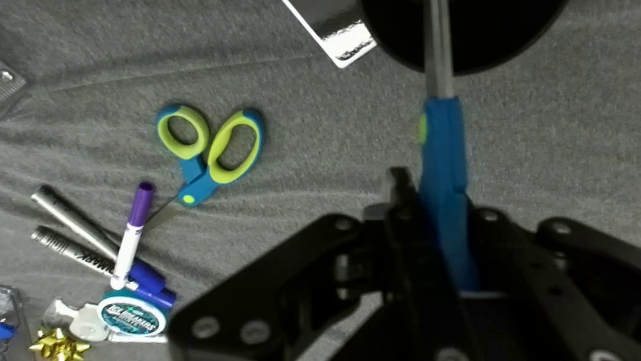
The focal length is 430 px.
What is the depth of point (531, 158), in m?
0.377
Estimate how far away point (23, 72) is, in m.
0.341
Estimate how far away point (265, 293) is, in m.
0.092
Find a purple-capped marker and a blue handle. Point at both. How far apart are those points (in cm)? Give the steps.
Purple-capped marker: pixel (144, 192), depth ≈ 39.8 cm
Blue handle: pixel (442, 189), depth ≈ 13.5 cm
Gap across the image ≈ 21.8 cm
Depth gap = 39.8 − 13.5 = 26.3 cm
Total distance = √(gap across the image² + depth gap²) = √(21.8² + 26.3²) = 34.2 cm
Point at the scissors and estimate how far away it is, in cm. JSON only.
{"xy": [204, 174], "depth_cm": 38.4}
